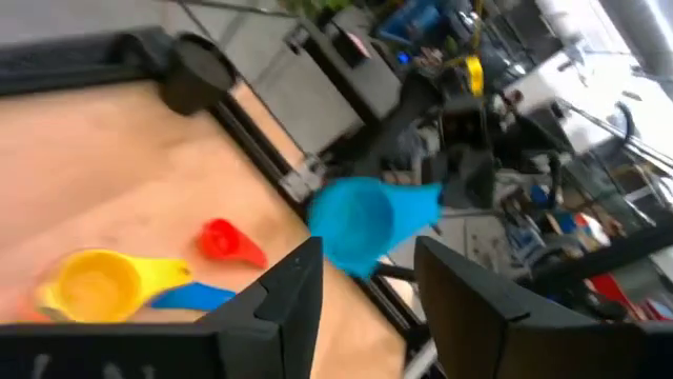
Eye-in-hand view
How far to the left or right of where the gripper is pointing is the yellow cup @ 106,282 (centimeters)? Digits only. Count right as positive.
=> -23.5
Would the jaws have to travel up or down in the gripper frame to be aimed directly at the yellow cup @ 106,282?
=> down
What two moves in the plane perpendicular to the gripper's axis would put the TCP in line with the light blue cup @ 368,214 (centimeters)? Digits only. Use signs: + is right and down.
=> [1.1, 4.5]
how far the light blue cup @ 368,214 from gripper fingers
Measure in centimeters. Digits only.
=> 14.2
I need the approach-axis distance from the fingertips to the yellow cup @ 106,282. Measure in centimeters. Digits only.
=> 17.8
